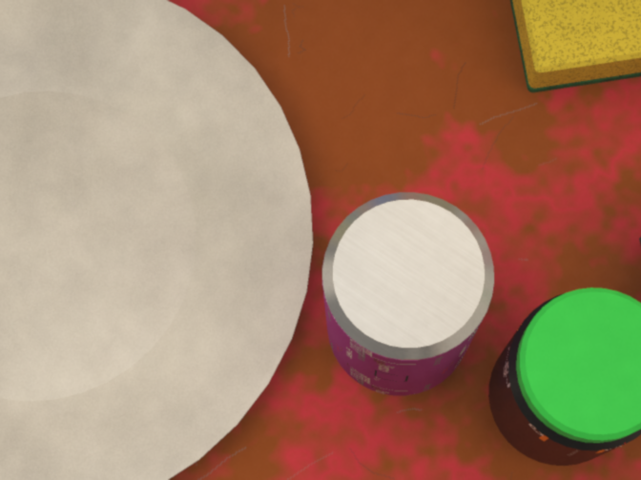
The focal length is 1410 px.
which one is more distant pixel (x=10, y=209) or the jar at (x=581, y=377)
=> pixel (x=10, y=209)
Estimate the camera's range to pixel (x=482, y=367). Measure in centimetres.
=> around 65.1 cm
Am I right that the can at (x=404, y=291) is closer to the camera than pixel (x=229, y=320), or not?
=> yes
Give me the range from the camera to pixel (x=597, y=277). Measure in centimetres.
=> around 66.0 cm
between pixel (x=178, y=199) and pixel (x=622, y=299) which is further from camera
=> pixel (x=178, y=199)
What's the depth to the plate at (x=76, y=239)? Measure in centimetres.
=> around 66.5 cm
